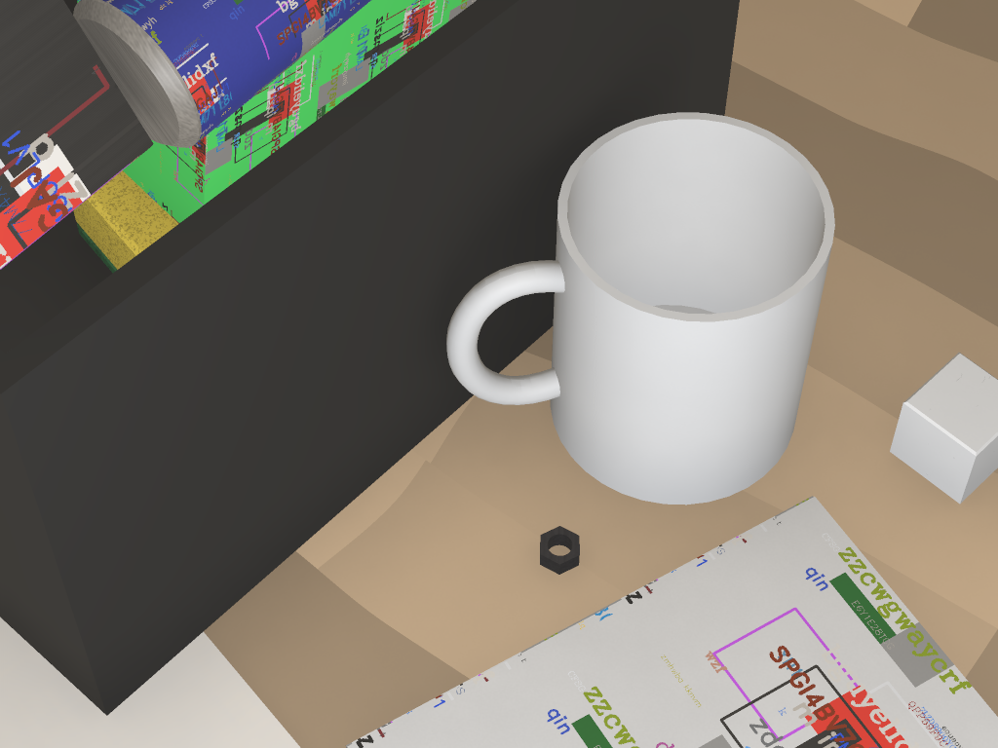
Q: Give the 3D distance separating the mug at pixel (682, 251) and the cube at pixel (951, 429). In inches, please. No need to be exact.
A: 4 inches
Q: At what distance from the camera does the mug at pixel (682, 251) appear (inches)? No need to be exact.
A: 28 inches
Q: How far does the camera sit from the spot at (636, 614) (inches)? No need to be exact.
A: 25 inches
Q: Range to the nut at pixel (559, 539) (inches)? No need to be exact.
A: 26 inches
Q: Depth reading at the cube at pixel (951, 429) (inches)? No need to be exact.
A: 26 inches
Q: What's the range from the camera to the spot at (401, 422) (inches)? No need to be exact.
A: 27 inches
Q: Depth to the spot at (212, 515), please. In inches, please. No need to be exact.
A: 24 inches
